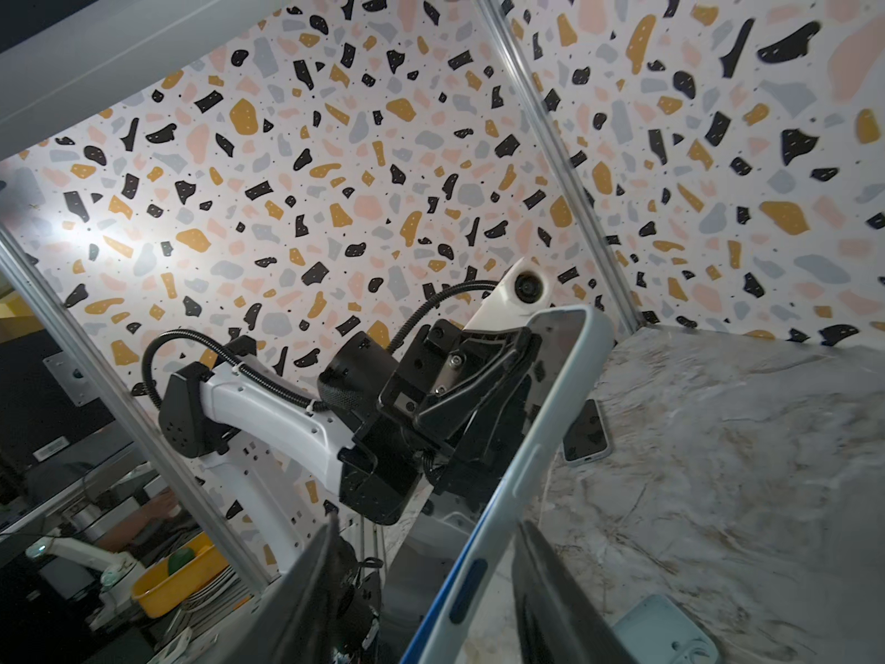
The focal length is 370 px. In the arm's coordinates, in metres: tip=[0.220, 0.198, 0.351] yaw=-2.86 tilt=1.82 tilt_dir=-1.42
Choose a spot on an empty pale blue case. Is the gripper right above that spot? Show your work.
Empty pale blue case: at (667, 632)
Going straight down, the gripper lands: below the picture
Gap right in the picture ≈ 0.077 m
Gap up in the picture ≈ 0.209 m
Picture right, in the arm's axes = (cos(yaw), sin(yaw)) = (cos(-2.86), sin(-2.86)) = (-0.961, -0.278)
Picture up, in the arm's axes = (-sin(yaw), cos(yaw)) = (0.278, -0.961)
Move = gap right * picture right + gap up * picture up = 0.077 * (-0.961, -0.278) + 0.209 * (0.278, -0.961) = (-0.016, -0.222) m
Goal = tip + move = (0.220, 0.198) + (-0.016, -0.222) = (0.204, -0.024) m
Distance to move = sqrt((-0.016)^2 + (-0.222)^2) = 0.223 m
Lined up (within 0.02 m)? 0.223 >= 0.02, so no
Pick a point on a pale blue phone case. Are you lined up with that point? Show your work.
Pale blue phone case: at (547, 437)
Going straight down, the gripper lands: below the picture
Gap right in the picture ≈ 0.041 m
Gap up in the picture ≈ 0.028 m
Picture right, in the arm's axes = (cos(yaw), sin(yaw)) = (cos(-2.86), sin(-2.86)) = (-0.961, -0.278)
Picture up, in the arm's axes = (-sin(yaw), cos(yaw)) = (0.278, -0.961)
Move = gap right * picture right + gap up * picture up = 0.041 * (-0.961, -0.278) + 0.028 * (0.278, -0.961) = (-0.032, -0.038) m
Goal = tip + move = (0.220, 0.198) + (-0.032, -0.038) = (0.188, 0.160) m
Distance to move = sqrt((-0.032)^2 + (-0.038)^2) = 0.050 m
Lined up (within 0.02 m)? 0.050 >= 0.02, so no
